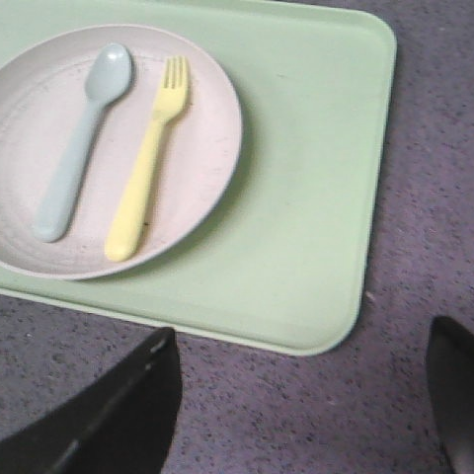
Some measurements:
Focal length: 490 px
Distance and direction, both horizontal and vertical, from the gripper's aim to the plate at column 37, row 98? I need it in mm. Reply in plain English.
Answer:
Lining the jaws up with the plate requires a translation of 201 millimeters left and 31 millimeters up.
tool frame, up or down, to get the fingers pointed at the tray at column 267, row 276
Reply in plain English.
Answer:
In the gripper's own frame, the vertical direction toward the tray at column 267, row 276 is down.
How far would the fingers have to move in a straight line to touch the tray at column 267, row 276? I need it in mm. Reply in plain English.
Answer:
The separation between the fingertips and the tray at column 267, row 276 measures 192 millimeters.
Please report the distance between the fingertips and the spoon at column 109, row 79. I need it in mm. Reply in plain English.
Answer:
Right now, the spoon at column 109, row 79 is 318 millimeters from the gripper tips.
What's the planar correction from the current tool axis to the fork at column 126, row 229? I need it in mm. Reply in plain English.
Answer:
The alignment correction needed for the fork at column 126, row 229 in the tool frame is 114 millimeters left and 40 millimeters down.
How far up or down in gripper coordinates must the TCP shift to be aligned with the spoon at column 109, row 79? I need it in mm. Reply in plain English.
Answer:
The gripper's vertical error to the spoon at column 109, row 79, expressed in its own frame, is 45 millimeters up.
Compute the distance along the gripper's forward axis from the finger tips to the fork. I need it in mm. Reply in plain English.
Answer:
To be level with the fork, the gripper must still advance 190 millimeters.
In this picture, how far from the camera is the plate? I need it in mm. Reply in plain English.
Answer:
The camera's distance to the plate comes out to 365 millimeters.
